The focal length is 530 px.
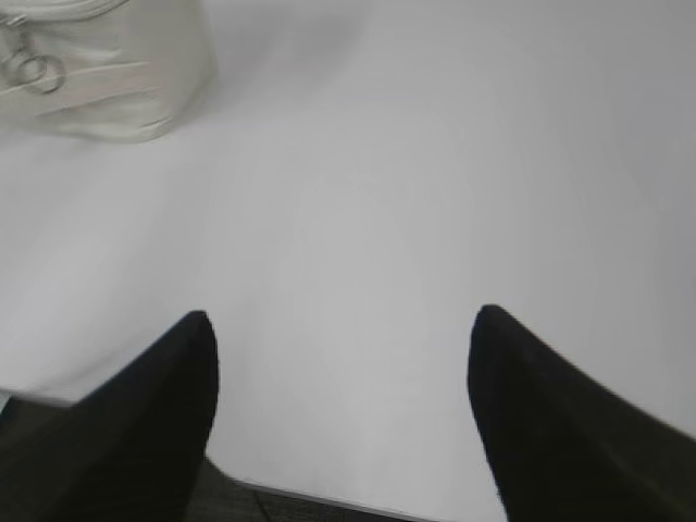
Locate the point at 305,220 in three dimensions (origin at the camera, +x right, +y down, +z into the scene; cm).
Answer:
(-3.4, -1.6, 39.8)

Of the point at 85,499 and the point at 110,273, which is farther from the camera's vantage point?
the point at 110,273

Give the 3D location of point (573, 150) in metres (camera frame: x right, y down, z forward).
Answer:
(0.173, -0.070, 0.417)

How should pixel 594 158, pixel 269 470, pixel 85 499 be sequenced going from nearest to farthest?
pixel 85 499, pixel 269 470, pixel 594 158

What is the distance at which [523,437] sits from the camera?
0.300ft

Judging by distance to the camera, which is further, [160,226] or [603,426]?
[160,226]

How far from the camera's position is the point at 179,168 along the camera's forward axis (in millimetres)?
439

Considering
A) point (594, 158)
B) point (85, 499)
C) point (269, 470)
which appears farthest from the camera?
point (594, 158)

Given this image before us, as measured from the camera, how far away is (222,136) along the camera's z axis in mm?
458

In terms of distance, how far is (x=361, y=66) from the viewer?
500mm

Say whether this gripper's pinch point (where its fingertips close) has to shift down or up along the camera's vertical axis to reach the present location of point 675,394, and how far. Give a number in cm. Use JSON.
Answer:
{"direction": "down", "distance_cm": 6.1}

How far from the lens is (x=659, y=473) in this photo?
0.204 ft

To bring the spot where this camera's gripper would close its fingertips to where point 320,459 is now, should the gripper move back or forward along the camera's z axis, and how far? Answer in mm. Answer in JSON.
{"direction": "forward", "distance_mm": 177}

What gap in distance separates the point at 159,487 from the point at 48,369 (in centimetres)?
30.4

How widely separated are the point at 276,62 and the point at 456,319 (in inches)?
12.32

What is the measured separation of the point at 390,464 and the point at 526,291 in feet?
0.46

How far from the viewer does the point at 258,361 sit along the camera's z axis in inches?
13.19

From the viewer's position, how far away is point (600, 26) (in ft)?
1.66

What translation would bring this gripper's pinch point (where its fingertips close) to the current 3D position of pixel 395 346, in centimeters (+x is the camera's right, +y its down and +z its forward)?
(2.9, 4.0, 21.2)

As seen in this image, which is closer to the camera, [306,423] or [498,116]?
[306,423]

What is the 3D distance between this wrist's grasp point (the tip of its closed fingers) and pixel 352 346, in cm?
21.8

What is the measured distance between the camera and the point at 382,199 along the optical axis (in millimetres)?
403

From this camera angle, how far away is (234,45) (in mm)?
536

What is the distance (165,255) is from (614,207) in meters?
0.32

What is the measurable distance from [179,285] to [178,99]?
16.4 centimetres

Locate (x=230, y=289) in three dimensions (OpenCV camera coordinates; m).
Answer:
(-0.083, 0.033, 0.366)

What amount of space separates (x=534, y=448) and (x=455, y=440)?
0.744 ft
